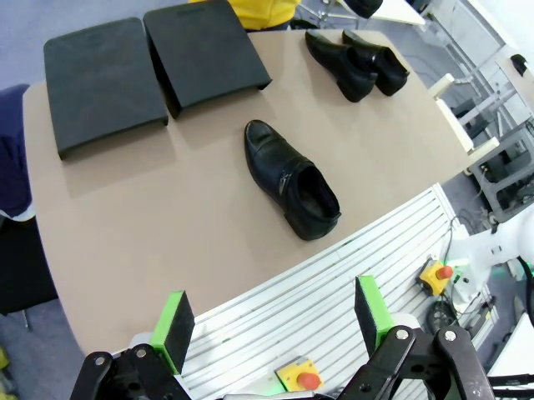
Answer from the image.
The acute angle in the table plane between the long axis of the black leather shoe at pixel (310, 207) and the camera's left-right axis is 55 deg.
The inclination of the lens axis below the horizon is 62 deg.
